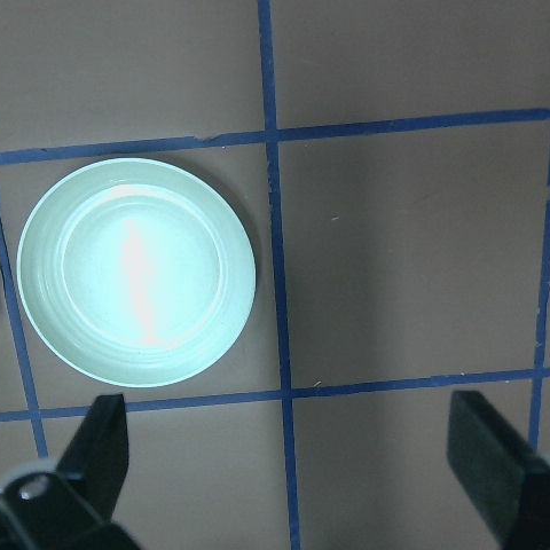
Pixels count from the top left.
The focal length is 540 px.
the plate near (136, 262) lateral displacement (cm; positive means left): 11
